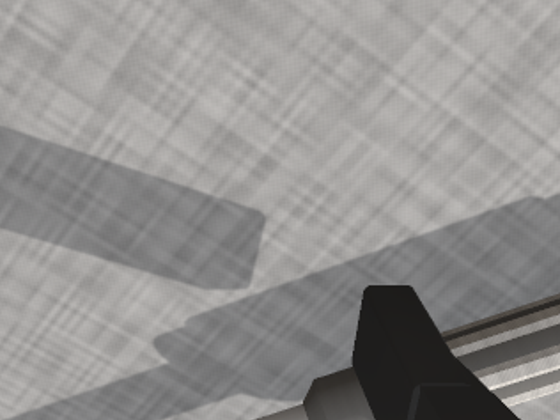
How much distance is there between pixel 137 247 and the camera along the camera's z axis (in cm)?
13.7

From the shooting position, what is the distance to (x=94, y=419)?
0.495 feet

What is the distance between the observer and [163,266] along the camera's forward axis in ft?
0.456

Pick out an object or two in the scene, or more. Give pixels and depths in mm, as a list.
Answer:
- screwdriver (495, 350): 144 mm

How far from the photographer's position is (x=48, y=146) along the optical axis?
126 mm

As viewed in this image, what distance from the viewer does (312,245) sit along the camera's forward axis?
142 millimetres
